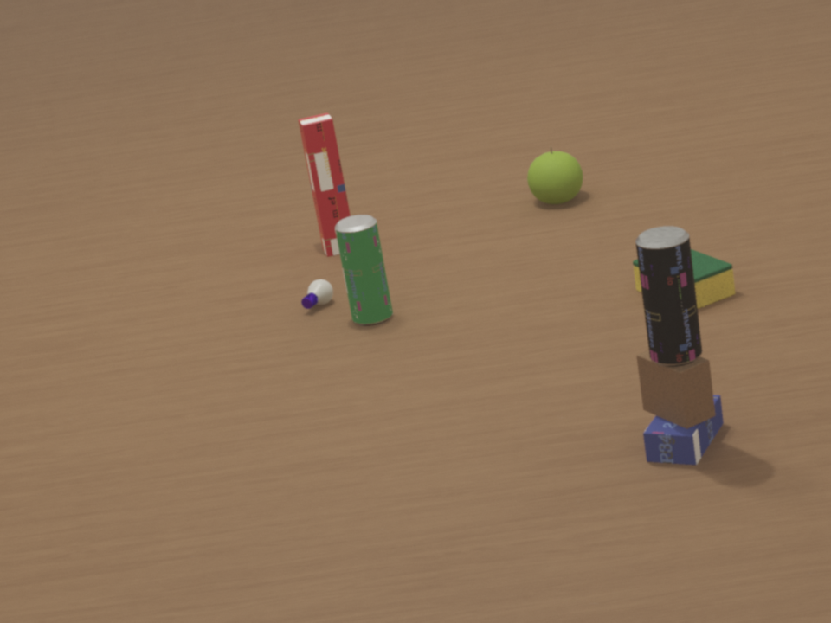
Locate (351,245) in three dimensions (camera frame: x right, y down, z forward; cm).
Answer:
(-7.9, -8.2, 230.4)

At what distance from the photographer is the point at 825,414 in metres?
1.920

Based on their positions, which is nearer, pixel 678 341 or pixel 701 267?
pixel 678 341

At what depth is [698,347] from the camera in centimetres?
185.4

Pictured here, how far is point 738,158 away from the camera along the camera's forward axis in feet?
8.925

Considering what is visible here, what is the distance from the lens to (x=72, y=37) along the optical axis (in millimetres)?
4283

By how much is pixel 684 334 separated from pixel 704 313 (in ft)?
1.259

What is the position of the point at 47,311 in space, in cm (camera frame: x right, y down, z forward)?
(-51.6, -0.1, 259.4)

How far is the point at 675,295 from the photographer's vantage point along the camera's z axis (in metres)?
1.822

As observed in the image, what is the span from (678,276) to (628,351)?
341 mm

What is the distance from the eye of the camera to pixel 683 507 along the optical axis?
1788mm

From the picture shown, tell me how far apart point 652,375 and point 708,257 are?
1.385ft

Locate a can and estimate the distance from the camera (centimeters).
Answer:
[669,296], 182.2 centimeters

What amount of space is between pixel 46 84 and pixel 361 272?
1773mm

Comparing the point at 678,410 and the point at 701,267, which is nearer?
the point at 678,410

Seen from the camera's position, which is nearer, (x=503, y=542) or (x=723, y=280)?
(x=503, y=542)

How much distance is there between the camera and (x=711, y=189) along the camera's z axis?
2.615 meters

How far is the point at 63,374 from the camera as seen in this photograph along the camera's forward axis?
7.759 feet
